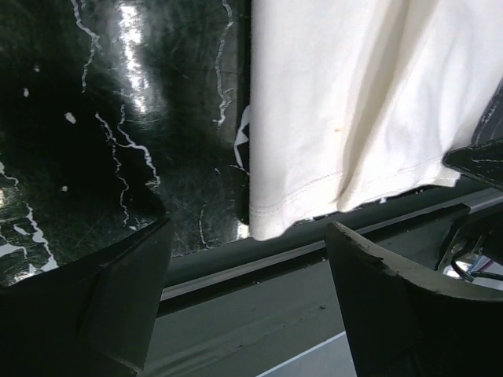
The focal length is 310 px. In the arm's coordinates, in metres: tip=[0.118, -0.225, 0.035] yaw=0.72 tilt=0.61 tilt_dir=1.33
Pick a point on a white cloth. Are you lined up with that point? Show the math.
White cloth: at (369, 86)
Where the gripper would land, going straight down: (223, 203)
Error right in the picture ≈ 0.086 m
Error up in the picture ≈ 0.057 m
Picture right, in the arm's axes = (cos(yaw), sin(yaw)) = (cos(0.72), sin(0.72)) = (0.752, 0.659)
Picture up, in the arm's axes = (-sin(yaw), cos(yaw)) = (-0.659, 0.752)
Move = error right × picture right + error up × picture up = 0.086 × (0.752, 0.659) + 0.057 × (-0.659, 0.752) = (0.027, 0.100) m
Goal = tip + move = (0.118, -0.225) + (0.027, 0.100) = (0.145, -0.125) m
Distance to move = √(0.027² + 0.100²) = 0.104 m
Lined up (within 0.02 m)? 0.104 ≥ 0.02, so no
